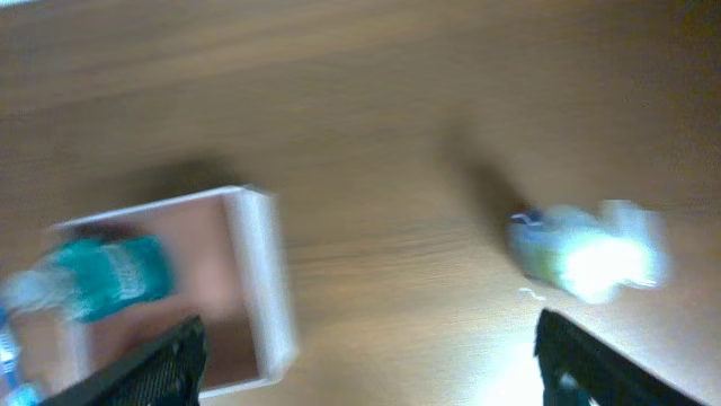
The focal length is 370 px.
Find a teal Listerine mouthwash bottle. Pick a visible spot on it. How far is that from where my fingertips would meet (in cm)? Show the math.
Where the fingertips would meet: pixel (356, 336), depth: about 9.5 cm
Teal Listerine mouthwash bottle: pixel (96, 276), depth: about 31.8 cm
Ahead = object depth - fingertip depth = 31.8 - 9.5 = 22.3 cm
Right of the fingertips: about -22.9 cm
Down from the fingertips: about 3.1 cm
Straight-line distance = sqrt(ahead^2 + right^2 + down^2) = sqrt(22.3^2 + (-22.9)^2 + 3.1^2) = 32.1 cm
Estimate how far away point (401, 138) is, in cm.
44.5
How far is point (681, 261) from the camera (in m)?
0.416
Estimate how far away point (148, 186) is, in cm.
45.8
